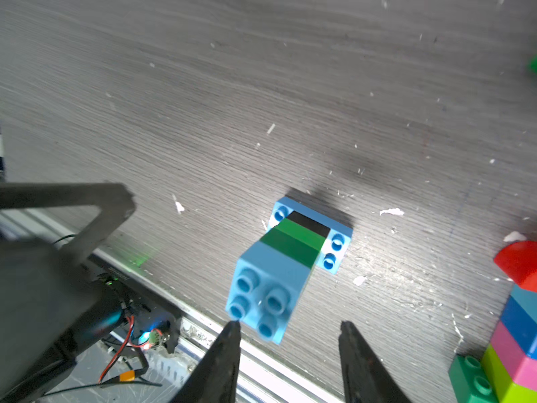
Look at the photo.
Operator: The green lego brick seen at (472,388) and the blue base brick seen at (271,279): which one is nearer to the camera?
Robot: blue base brick
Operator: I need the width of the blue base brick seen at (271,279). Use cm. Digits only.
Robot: 3.1
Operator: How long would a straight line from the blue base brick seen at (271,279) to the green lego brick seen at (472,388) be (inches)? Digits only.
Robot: 6.3
